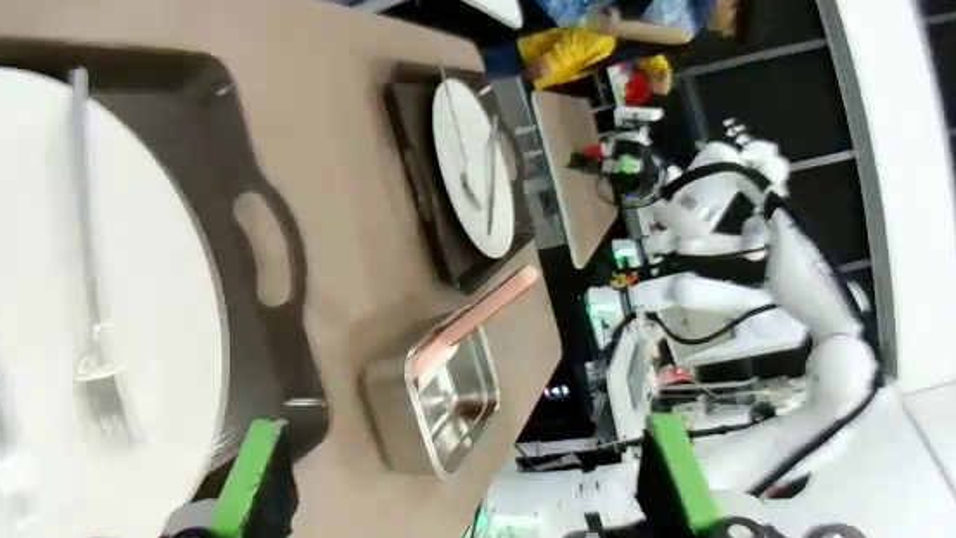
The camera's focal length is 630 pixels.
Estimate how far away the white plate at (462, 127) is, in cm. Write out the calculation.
Real size ≈ 25.8 cm
Edges: (448, 78), (497, 257)
Size in pixels = √((497 - 448)² + (257 - 78)²) = 186 px
Distance from the camera = focal length × real size / size in pixels = 630 × 25.8 / 186 = 87.4 cm
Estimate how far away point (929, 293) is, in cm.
354.3
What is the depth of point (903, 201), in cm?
349.6
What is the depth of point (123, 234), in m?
0.317
